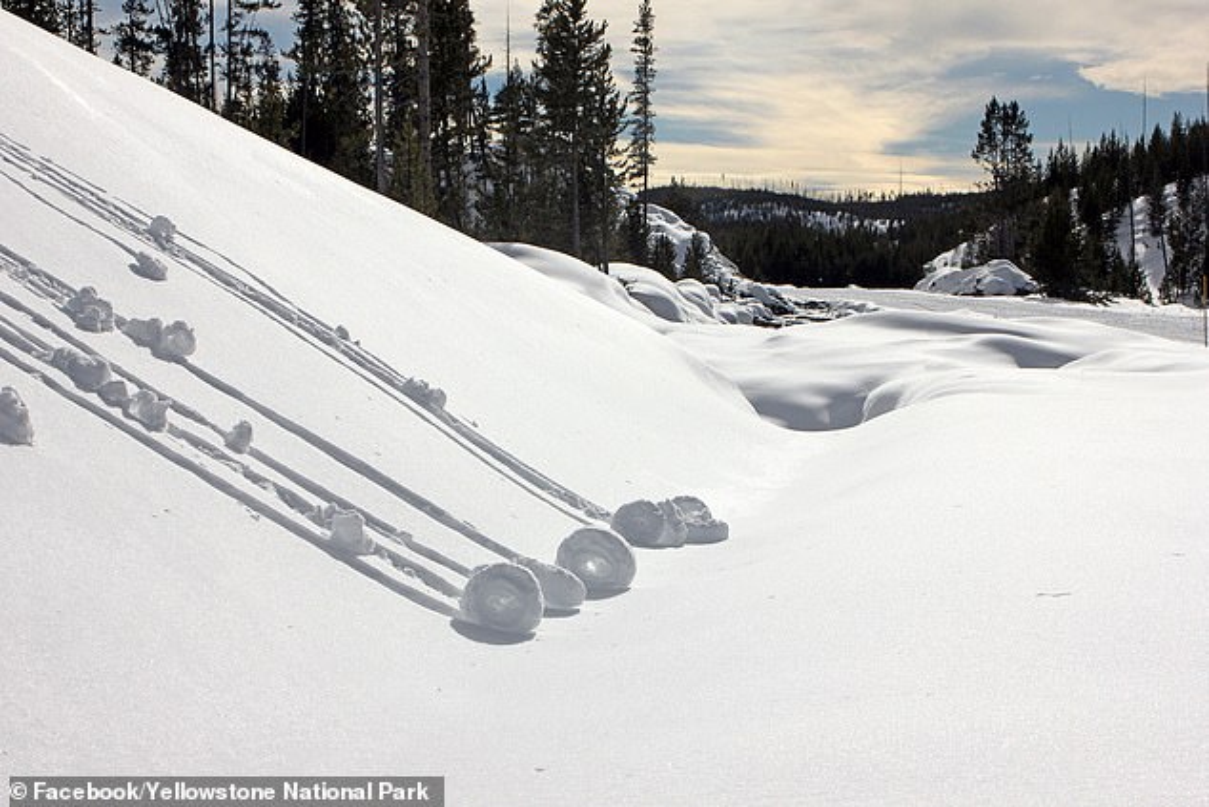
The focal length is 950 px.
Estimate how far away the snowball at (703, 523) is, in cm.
512.5
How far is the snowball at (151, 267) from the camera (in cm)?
464.8
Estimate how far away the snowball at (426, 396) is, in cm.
522.7
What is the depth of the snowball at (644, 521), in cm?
493.0
